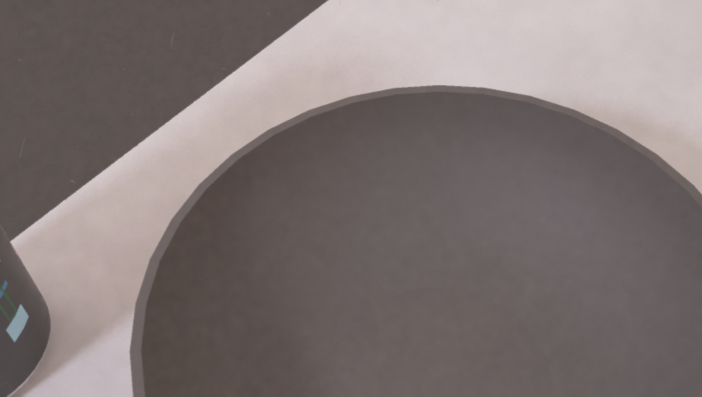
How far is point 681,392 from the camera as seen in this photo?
245 millimetres

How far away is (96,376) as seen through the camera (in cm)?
27.8

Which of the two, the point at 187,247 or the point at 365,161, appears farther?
the point at 365,161

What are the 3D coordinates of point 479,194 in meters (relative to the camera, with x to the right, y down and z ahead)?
(0.043, -0.001, 0.295)

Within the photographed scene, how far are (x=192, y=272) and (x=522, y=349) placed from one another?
10.4 centimetres

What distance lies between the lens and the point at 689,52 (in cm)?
35.7

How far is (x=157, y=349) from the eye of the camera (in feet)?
0.79

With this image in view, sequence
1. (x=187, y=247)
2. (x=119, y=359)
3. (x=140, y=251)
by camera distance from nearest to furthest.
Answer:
(x=187, y=247) < (x=119, y=359) < (x=140, y=251)

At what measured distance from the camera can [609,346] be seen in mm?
267

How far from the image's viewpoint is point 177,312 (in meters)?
0.25

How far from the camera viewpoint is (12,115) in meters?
1.39

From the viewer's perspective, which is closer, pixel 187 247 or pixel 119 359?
pixel 187 247

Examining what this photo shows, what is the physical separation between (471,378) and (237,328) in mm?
73

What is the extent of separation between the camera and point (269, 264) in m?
0.28

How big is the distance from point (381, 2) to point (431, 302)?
0.16 metres

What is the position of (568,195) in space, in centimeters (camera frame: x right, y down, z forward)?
(7.0, -0.1, 28.4)

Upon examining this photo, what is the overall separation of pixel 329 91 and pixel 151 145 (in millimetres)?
73

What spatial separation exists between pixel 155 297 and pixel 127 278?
61 millimetres

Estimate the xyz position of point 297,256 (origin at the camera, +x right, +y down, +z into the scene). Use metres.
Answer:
(-0.017, 0.019, 0.287)

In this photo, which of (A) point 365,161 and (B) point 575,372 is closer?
(B) point 575,372

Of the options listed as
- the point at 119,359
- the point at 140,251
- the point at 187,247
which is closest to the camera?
the point at 187,247

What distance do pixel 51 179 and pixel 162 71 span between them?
0.858 ft

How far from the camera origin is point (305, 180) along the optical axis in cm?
28.8
